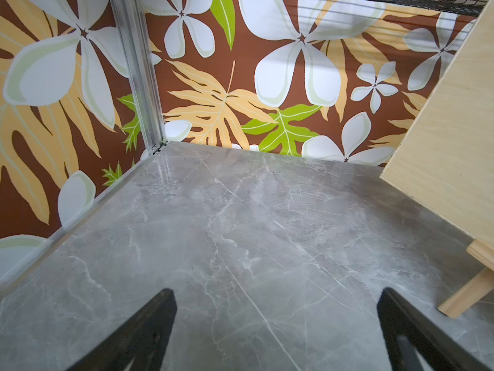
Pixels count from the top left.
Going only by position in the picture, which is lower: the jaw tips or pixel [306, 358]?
pixel [306, 358]
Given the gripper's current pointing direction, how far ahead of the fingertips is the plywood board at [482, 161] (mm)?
about 129 millimeters
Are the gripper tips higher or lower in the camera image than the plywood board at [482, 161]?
lower
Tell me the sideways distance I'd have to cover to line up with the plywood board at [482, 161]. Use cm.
right: 20.3 centimeters
